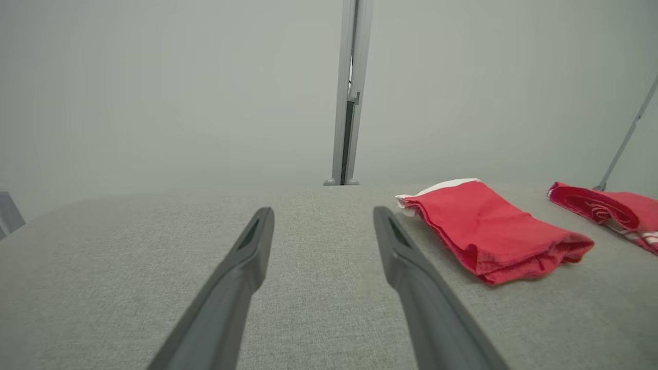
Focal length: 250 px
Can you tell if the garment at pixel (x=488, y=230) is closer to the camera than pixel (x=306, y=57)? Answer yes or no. Yes
